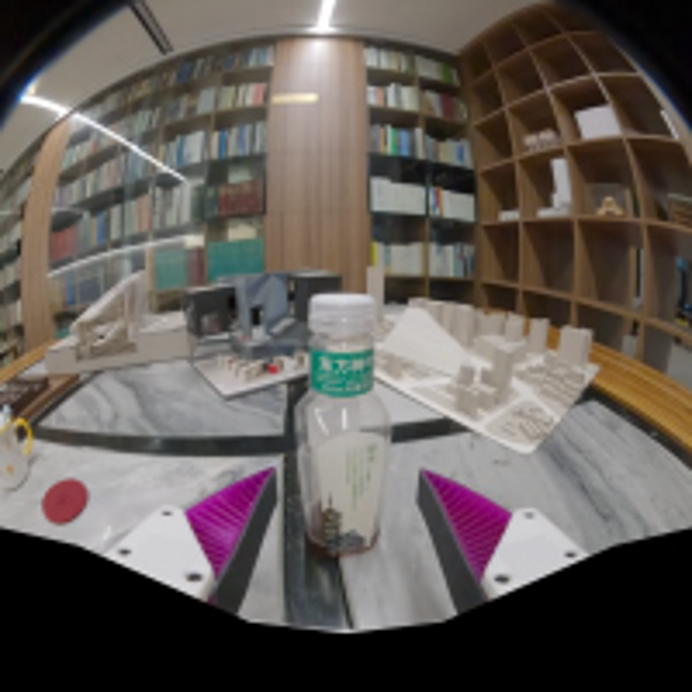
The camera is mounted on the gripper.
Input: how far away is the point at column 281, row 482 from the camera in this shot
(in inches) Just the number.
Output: 12.0
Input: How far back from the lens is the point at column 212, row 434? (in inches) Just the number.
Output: 15.5
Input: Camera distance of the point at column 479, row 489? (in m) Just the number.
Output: 0.278
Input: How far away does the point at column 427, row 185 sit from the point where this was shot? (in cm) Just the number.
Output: 250.6
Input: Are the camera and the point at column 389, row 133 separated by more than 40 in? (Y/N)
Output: Y
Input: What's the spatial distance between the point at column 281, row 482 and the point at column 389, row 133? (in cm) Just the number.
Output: 248.6
